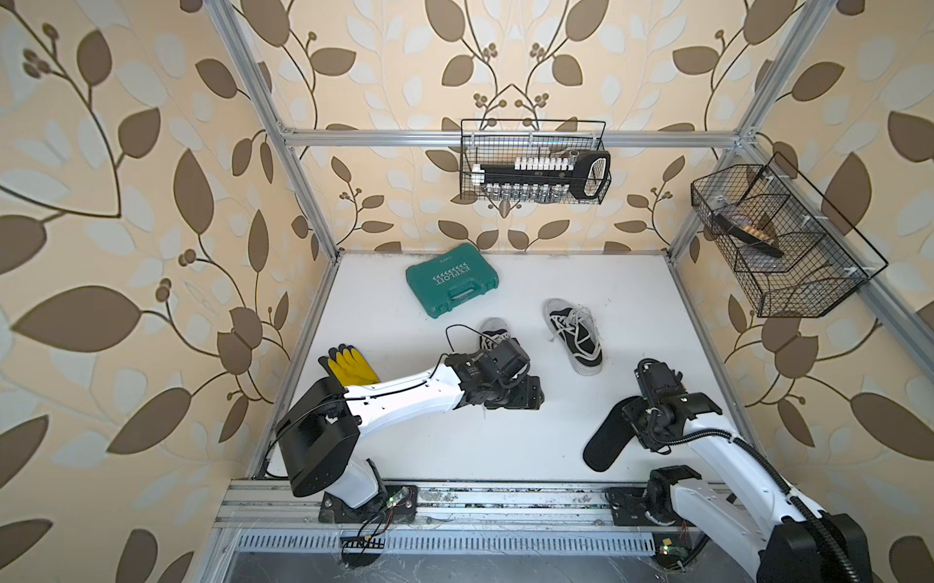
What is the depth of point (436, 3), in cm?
73.5
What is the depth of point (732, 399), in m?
0.951
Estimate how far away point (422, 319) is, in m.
1.060
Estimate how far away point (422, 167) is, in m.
1.018
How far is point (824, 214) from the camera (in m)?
0.719
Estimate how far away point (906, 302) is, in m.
0.579
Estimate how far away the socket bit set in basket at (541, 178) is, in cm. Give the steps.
True span ≈ 10.7 cm
Opposite edges: (541, 157), (541, 200)
Apparent span = 200 - 157 = 43 px
Focal length ≈ 360 px
Distance = focal length · true span / apparent span = 360 · 10.7 / 43 = 89.6 cm
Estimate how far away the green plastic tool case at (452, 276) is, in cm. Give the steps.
True span ≈ 24.8 cm
Opposite edges: (418, 294), (487, 259)
Apparent span = √((487 - 418)² + (294 - 259)²) = 77 px
Distance = focal length · true span / apparent span = 360 · 24.8 / 77 = 115.9 cm
